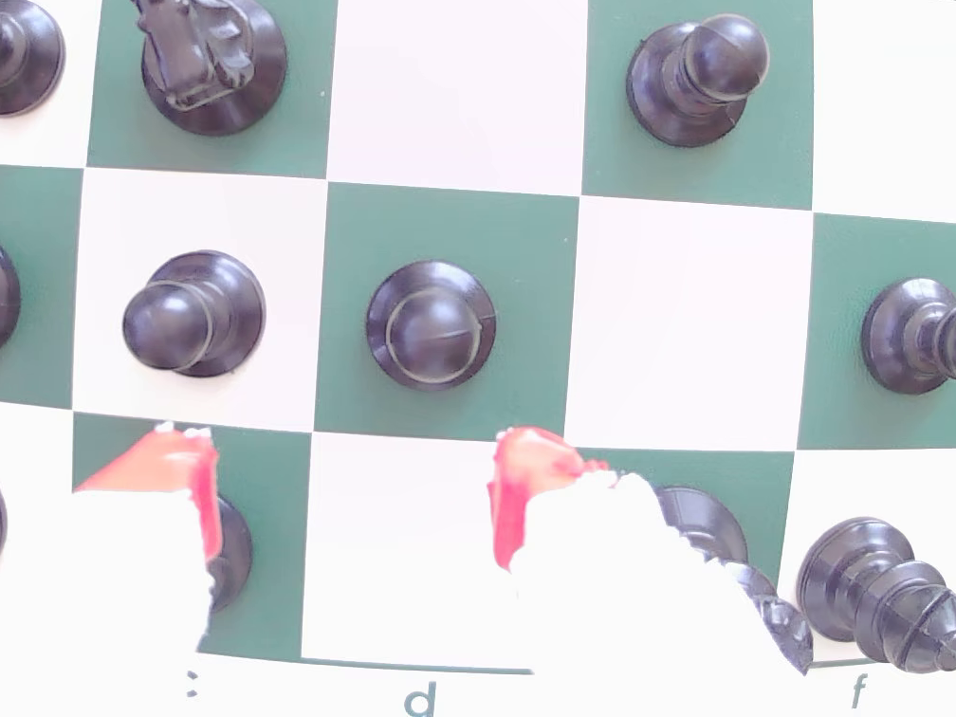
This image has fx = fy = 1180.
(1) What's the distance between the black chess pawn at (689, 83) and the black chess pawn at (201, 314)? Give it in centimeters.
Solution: approx 7.2 centimeters
